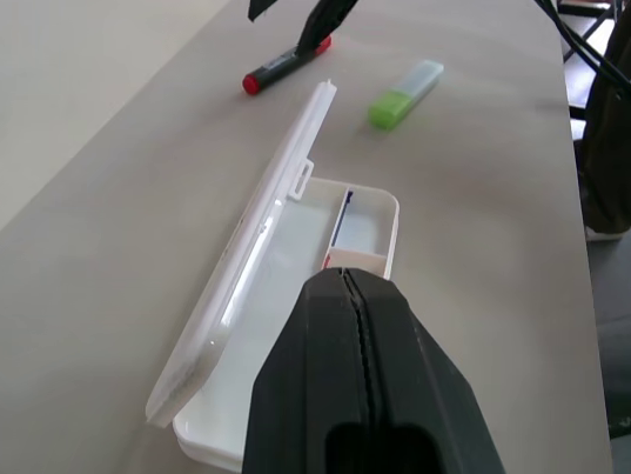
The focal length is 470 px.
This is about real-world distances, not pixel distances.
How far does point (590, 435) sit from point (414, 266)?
0.460ft

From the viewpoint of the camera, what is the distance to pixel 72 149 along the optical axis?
1.346 feet

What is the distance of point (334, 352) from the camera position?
0.213 ft

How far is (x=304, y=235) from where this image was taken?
0.333m

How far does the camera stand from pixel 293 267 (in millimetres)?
312

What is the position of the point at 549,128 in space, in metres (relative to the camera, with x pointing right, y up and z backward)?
(0.228, 0.106, -0.451)

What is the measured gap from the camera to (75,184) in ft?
1.253

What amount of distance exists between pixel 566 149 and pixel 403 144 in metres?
0.157

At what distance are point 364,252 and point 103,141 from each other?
26.5cm

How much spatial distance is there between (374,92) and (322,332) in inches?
17.13

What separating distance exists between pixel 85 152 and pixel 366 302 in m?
0.404

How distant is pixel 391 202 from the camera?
0.356 meters

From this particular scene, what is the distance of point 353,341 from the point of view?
6.7cm

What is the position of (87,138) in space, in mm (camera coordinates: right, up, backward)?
(-209, 91, -421)

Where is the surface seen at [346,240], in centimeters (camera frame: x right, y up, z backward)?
(2.2, -0.3, -33.1)

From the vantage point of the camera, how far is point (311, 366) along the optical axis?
63 millimetres

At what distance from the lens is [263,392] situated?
6.4cm
